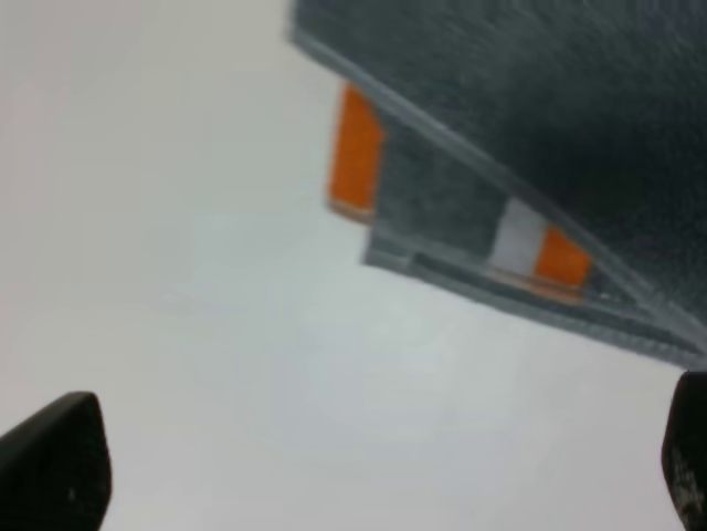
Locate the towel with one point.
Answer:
(530, 133)

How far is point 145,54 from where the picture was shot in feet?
0.762

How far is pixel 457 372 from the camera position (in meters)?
0.220

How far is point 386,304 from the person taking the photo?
0.225 meters

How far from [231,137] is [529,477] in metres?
0.149

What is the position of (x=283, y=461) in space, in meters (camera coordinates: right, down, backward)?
(-0.025, 0.074, -0.248)

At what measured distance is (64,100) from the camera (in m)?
0.248

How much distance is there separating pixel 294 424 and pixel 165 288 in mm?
69

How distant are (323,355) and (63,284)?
0.358ft

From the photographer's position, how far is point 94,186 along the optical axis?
25.1 centimetres

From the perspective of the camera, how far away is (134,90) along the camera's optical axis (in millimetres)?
237

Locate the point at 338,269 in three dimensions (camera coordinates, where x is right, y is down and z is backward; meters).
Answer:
(-0.004, 0.003, -0.228)

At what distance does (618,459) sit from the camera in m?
0.208

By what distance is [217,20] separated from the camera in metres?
0.221

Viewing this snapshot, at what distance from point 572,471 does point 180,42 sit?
0.620 ft
